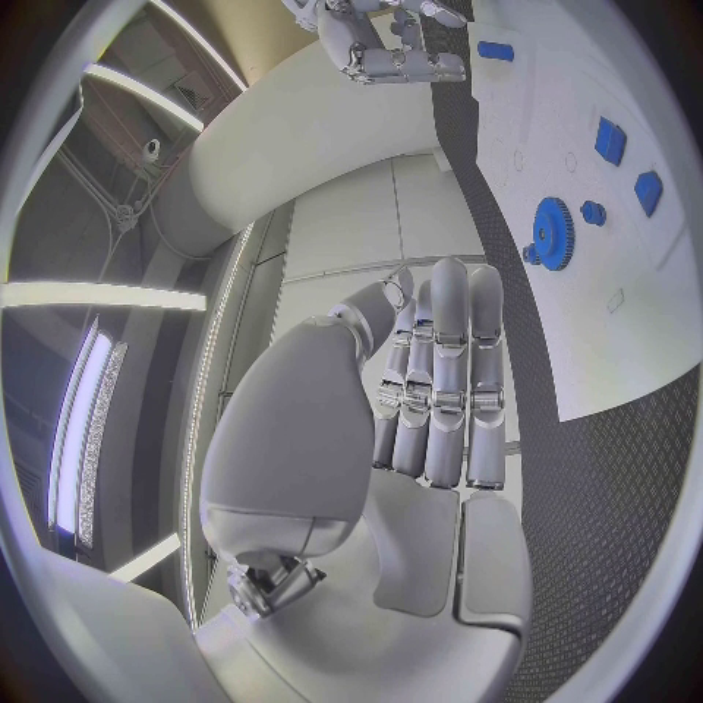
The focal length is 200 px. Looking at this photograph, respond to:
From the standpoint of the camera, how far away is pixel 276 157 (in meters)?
1.036

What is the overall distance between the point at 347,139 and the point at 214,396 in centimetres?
177.9

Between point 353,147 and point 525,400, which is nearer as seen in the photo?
point 525,400

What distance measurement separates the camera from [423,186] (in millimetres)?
1158

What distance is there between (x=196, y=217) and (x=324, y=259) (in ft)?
3.873

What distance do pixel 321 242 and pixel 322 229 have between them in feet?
0.341

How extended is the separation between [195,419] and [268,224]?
6.015 feet

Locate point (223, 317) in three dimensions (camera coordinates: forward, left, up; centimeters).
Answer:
(149.9, 113.2, 25.4)

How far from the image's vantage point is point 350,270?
1.159 meters

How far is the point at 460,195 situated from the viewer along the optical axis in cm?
105.3

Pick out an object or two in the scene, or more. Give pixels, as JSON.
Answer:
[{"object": "blue gear", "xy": [554, 230]}]

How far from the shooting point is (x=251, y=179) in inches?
44.27

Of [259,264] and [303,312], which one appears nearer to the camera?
[303,312]

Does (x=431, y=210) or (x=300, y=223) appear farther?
(x=300, y=223)

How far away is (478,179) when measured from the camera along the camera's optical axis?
0.944ft

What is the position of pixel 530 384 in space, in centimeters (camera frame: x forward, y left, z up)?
(23.8, -27.4, -3.8)

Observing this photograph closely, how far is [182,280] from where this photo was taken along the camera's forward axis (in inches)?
56.50

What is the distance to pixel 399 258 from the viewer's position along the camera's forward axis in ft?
3.558
